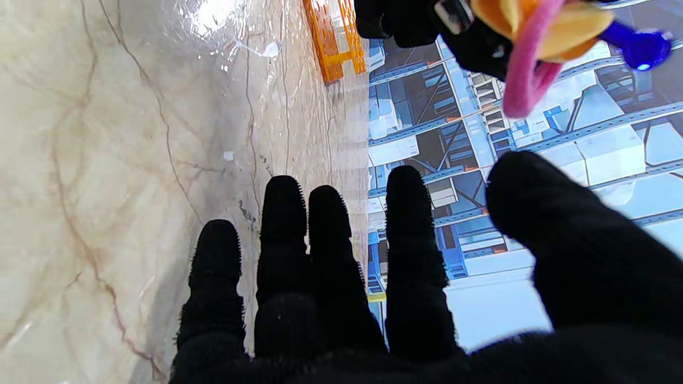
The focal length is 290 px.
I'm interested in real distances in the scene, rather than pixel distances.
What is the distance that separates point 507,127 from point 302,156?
0.443 metres

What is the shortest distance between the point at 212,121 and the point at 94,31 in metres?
0.077

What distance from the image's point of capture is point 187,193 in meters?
0.171

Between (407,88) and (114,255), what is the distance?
0.752m

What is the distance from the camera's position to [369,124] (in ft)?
2.462

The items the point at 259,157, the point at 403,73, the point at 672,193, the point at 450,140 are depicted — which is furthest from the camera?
the point at 403,73

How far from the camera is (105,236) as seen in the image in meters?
0.126

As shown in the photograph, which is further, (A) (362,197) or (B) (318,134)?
(A) (362,197)

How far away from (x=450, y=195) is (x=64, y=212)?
53.3 cm

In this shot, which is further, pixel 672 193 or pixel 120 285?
pixel 672 193

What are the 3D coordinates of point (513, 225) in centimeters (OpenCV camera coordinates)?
(4.2, 0.8, 7.1)

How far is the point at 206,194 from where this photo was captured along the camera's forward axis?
0.610 feet

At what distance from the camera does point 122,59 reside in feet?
0.473

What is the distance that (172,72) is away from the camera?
173mm

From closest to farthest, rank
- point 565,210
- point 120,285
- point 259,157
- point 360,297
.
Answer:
1. point 565,210
2. point 360,297
3. point 120,285
4. point 259,157

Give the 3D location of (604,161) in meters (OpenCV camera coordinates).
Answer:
(0.419, -0.048, 0.459)

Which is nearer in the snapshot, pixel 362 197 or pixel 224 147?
pixel 224 147

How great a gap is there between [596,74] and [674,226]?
31.7 centimetres

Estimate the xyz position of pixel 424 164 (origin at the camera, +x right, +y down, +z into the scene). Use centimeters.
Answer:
(17.4, -5.7, 60.7)

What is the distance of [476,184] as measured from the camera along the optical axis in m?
0.532

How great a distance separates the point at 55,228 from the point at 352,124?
520 millimetres

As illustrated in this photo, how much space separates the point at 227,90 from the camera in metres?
0.220

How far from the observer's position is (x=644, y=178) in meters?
0.422
